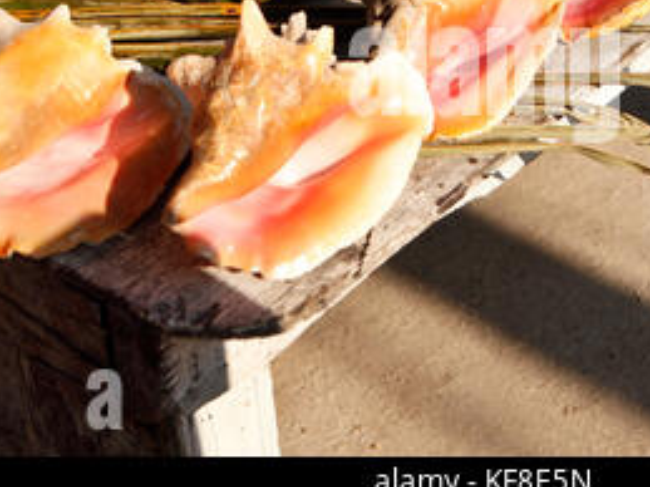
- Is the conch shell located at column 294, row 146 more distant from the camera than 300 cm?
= No
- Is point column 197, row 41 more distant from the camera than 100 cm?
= Yes
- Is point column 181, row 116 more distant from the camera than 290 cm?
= No
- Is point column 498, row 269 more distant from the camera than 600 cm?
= No
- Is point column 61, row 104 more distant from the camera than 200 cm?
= No
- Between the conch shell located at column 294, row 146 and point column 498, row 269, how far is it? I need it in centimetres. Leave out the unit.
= 126.3
